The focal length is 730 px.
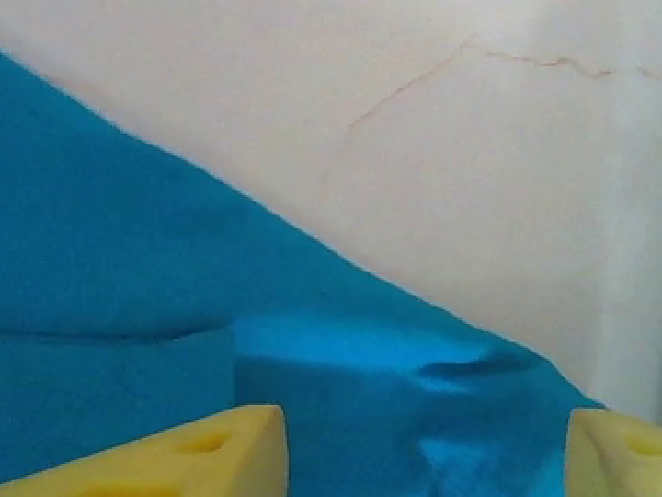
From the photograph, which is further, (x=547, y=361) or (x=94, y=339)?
(x=547, y=361)

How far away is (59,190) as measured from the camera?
0.519 feet

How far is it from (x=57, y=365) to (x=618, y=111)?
7.13 inches

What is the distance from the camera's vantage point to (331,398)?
0.180m

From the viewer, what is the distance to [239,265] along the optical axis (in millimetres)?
173

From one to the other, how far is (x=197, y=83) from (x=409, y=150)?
2.31 inches

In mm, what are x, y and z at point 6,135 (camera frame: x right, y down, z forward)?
(-66, -23, 154)

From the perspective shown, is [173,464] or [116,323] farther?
[116,323]

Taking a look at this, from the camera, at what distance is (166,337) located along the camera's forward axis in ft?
0.541

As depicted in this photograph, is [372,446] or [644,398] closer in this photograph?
[372,446]

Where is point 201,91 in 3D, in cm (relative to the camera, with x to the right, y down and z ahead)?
(-3.1, -3.8, 17.6)

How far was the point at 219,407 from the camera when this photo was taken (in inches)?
6.54

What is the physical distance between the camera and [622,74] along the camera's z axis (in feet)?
0.760

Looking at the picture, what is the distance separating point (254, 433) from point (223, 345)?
0.084 metres

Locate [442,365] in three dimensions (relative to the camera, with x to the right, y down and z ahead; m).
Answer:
(0.029, 0.030, 0.188)

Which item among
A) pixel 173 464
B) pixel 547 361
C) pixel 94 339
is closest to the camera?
pixel 173 464

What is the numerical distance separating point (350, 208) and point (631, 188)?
102mm

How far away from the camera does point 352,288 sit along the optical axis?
183mm

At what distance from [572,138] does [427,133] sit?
0.176 ft

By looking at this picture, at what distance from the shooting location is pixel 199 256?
0.554 feet

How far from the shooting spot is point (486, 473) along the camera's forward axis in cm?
18.6

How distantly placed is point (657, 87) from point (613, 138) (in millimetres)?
31

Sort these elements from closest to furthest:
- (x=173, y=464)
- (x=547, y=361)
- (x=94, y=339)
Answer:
(x=173, y=464)
(x=94, y=339)
(x=547, y=361)
